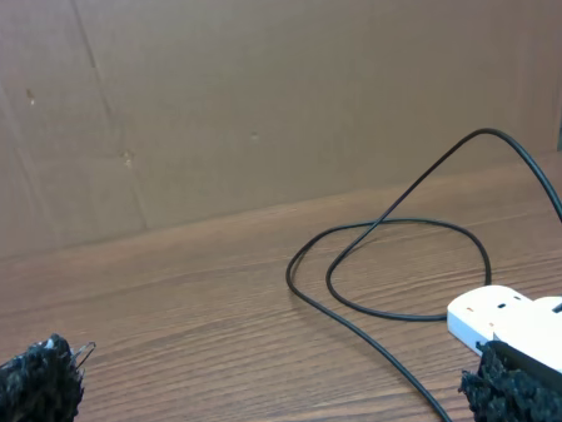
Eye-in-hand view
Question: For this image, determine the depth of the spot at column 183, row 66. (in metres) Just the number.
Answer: 0.558

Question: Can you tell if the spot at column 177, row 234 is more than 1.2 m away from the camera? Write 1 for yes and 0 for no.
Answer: 0

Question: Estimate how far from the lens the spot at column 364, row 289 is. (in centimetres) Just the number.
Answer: 42.0

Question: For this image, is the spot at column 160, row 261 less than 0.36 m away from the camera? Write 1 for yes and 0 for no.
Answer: 0

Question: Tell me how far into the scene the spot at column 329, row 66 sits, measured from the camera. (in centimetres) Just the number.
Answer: 57.3

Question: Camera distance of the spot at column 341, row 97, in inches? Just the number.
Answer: 23.3

